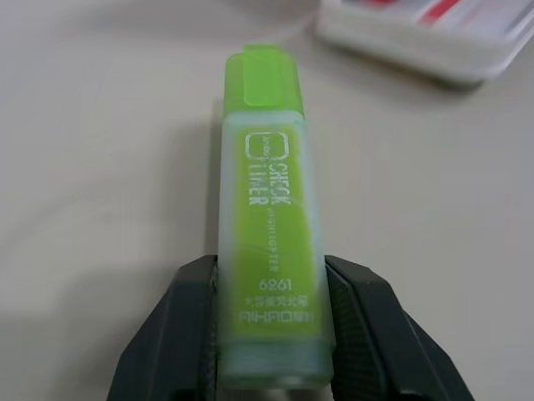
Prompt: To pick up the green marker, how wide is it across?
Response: around 0.9 inches

